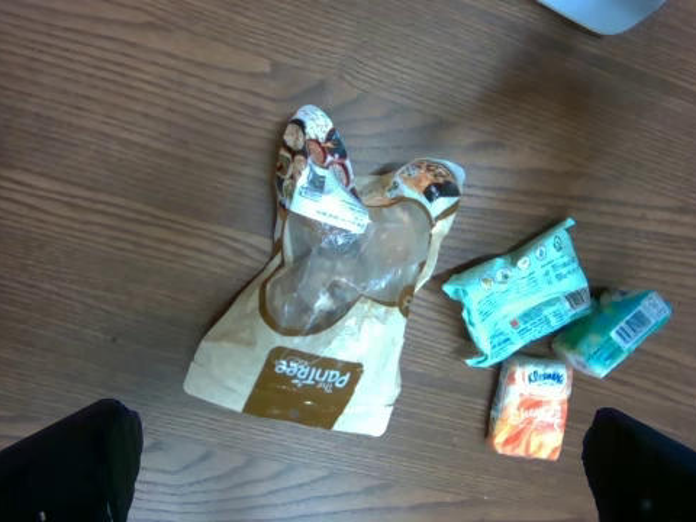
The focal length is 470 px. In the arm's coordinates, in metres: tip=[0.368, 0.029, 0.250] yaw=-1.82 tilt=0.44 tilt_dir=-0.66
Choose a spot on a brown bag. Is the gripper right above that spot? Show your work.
Brown bag: pixel (300, 350)
Spot straight below the gripper: (294, 295)
Error right in the picture ~ 0.005 m
Error up in the picture ~ -0.037 m
Picture right, in the arm's axes = (cos(yaw), sin(yaw)) = (cos(-1.82), sin(-1.82)) = (-0.247, -0.969)
Picture up, in the arm's axes = (-sin(yaw), cos(yaw)) = (0.969, -0.247)
Move = error right * picture right + error up * picture up = 0.005 * (-0.247, -0.969) + (-0.037) * (0.969, -0.247) = (-0.037, 0.004) m
Goal = tip + move = (0.368, 0.029) + (-0.037, 0.004) = (0.331, 0.033) m
Distance to move = sqrt((-0.037)**2 + 0.004**2) = 0.037 m
Lined up (within 0.02 m)? 0.037 >= 0.02, so no
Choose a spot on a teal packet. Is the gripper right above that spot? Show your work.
Teal packet: pixel (522, 292)
Spot straight below the gripper: (294, 295)
Error right in the picture ~ 0.171 m
Error up in the picture ~ -0.001 m
Picture right, in the arm's axes = (cos(yaw), sin(yaw)) = (cos(-1.82), sin(-1.82)) = (-0.247, -0.969)
Picture up, in the arm's axes = (-sin(yaw), cos(yaw)) = (0.969, -0.247)
Move = error right * picture right + error up * picture up = 0.171 * (-0.247, -0.969) + (-0.001) * (0.969, -0.247) = (-0.043, -0.165) m
Goal = tip + move = (0.368, 0.029) + (-0.043, -0.165) = (0.325, -0.136) m
Distance to move = sqrt((-0.043)**2 + (-0.165)**2) = 0.171 m
Lined up (within 0.02 m)? 0.171 >= 0.02, so no
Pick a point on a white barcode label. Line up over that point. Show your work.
White barcode label: pixel (577, 297)
Spot straight below the gripper: (294, 295)
Error right in the picture ~ 0.217 m
Error up in the picture ~ -0.006 m
Picture right, in the arm's axes = (cos(yaw), sin(yaw)) = (cos(-1.82), sin(-1.82)) = (-0.247, -0.969)
Picture up, in the arm's axes = (-sin(yaw), cos(yaw)) = (0.969, -0.247)
Move = error right * picture right + error up * picture up = 0.217 * (-0.247, -0.969) + (-0.006) * (0.969, -0.247) = (-0.059, -0.209) m
Goal = tip + move = (0.368, 0.029) + (-0.059, -0.209) = (0.309, -0.180) m
Distance to move = sqrt((-0.059)**2 + (-0.209)**2) = 0.217 m
Lined up before the move (within 0.02 m)? 0.217 >= 0.02, so no
